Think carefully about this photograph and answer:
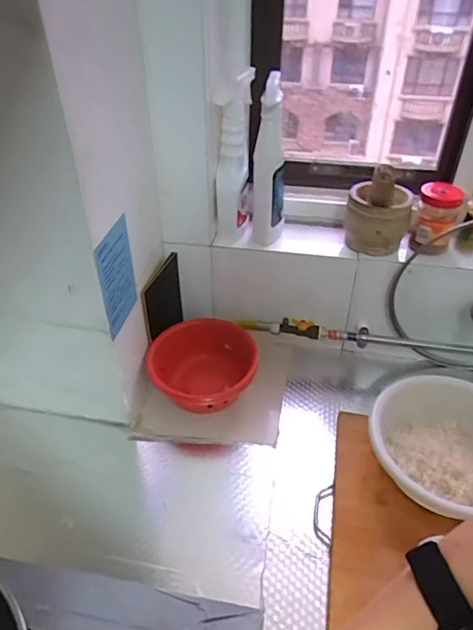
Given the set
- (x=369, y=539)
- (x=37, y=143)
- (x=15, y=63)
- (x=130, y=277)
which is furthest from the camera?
(x=130, y=277)

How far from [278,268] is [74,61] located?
1.455 ft

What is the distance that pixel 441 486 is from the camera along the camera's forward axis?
0.674 m

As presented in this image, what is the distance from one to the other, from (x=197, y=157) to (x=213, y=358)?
34.9 cm

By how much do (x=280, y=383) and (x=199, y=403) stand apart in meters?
0.268

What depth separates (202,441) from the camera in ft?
2.634

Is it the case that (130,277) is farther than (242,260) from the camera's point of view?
No

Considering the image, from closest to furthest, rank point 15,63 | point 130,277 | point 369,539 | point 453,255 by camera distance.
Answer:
1. point 15,63
2. point 369,539
3. point 130,277
4. point 453,255

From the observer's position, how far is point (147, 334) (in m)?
0.812

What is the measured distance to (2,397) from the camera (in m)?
0.812

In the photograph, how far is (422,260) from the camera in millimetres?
795

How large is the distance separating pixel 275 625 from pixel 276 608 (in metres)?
0.019

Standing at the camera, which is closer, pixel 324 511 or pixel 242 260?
pixel 324 511

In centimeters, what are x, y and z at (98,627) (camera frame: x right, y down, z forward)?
(-16.1, 36.6, 56.9)

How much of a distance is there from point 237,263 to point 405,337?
32.5cm

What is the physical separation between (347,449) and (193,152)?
528 mm

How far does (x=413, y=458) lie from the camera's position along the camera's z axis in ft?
2.328

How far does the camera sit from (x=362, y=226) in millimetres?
785

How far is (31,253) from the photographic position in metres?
0.648

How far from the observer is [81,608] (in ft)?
1.919

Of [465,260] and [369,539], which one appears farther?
[465,260]

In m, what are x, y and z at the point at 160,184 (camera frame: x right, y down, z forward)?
(-0.126, -0.217, 0.808)

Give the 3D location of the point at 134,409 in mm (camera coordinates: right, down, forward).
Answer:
(-169, 157, 808)
